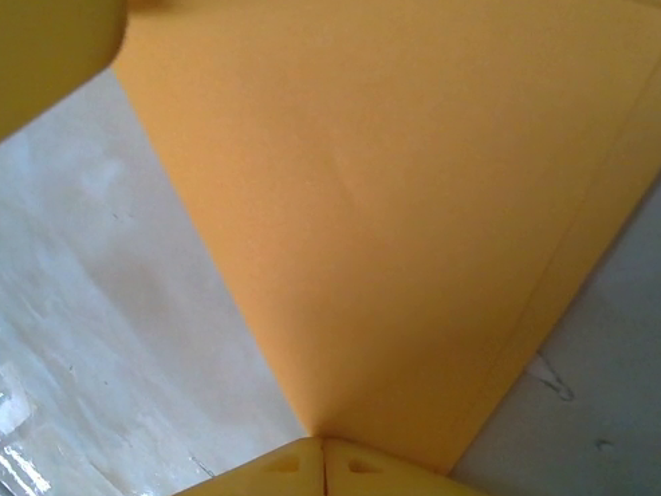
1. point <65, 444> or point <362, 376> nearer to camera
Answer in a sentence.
The nearer to the camera, of point <65, 444> and point <362, 376>, is point <362, 376>.
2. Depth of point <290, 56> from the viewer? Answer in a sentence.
Along the camera's viewing axis, point <290, 56> is 6.6 centimetres out.
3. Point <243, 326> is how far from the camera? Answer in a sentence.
Point <243, 326> appears at a camera distance of 9.2 centimetres.
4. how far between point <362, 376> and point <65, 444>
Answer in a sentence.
The direct distance between point <362, 376> and point <65, 444> works out to 13.5 centimetres.
